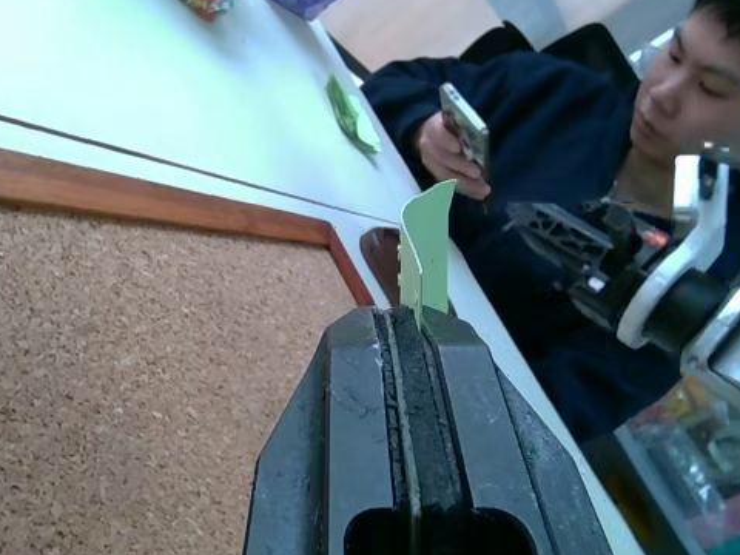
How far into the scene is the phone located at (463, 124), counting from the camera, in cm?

The distance between the camera and the phone located at (463, 124) comes out to 69.6 cm.

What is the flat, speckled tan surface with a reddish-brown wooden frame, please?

A cork board

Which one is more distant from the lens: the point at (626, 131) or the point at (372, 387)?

Between the point at (626, 131) and the point at (372, 387), the object deeper in the scene is the point at (626, 131).

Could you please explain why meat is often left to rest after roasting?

Resting helps the meat keep more of its juices when it is sliced.

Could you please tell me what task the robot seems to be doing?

The gripper seems to be holding a thin green piece, perhaps to place it on the board.

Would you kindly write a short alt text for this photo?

Robot gripper at work beside a seated person

